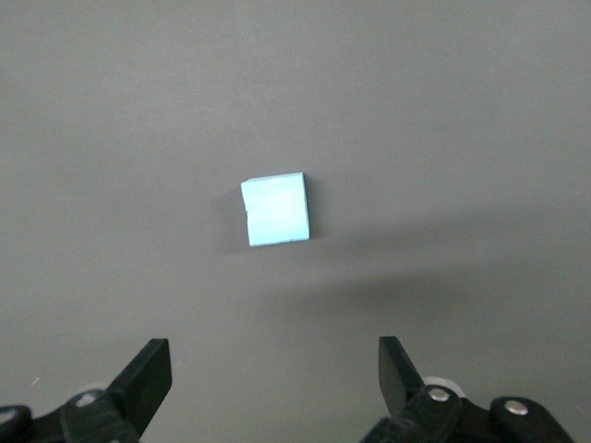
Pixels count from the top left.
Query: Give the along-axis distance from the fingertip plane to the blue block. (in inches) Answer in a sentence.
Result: The axial distance from the jaws to the blue block is 7.1 inches.
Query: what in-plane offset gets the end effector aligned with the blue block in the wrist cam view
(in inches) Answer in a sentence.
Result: The gripper is lined up with the blue block once it moves 0.5 inches left and 2.8 inches up.
